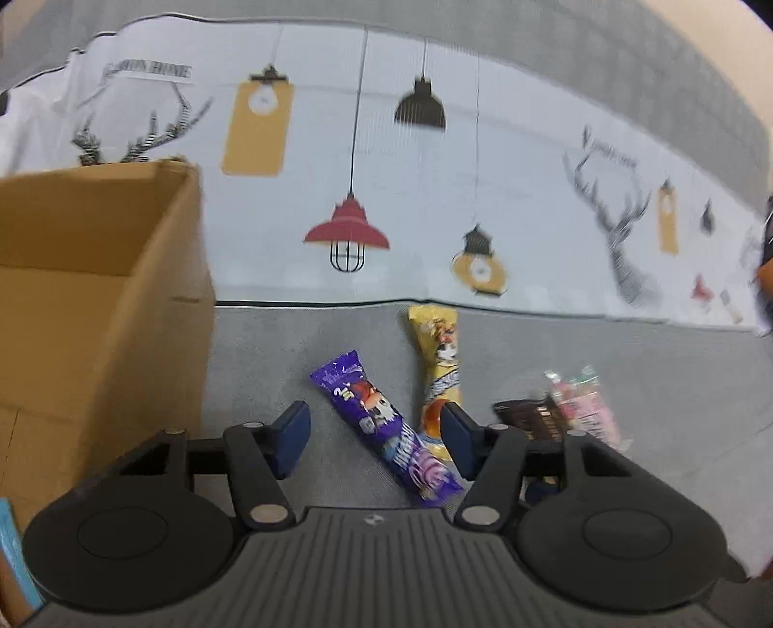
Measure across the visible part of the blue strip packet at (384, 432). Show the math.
Real span ≈ 2.8 cm
Edges: (369, 445), (403, 418)
Apparent span = sqrt((403 - 369)^2 + (445 - 418)^2) = 43 px
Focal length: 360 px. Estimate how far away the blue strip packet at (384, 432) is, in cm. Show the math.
Depth = focal length * real span / apparent span = 360 * 2.8 / 43 = 23.4 cm
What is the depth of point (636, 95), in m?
0.366
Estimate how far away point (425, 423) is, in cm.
23.8
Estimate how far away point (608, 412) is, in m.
0.269
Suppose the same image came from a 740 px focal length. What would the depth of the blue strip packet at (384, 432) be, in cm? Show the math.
Depth = focal length * real span / apparent span = 740 * 2.8 / 43 = 48.2 cm
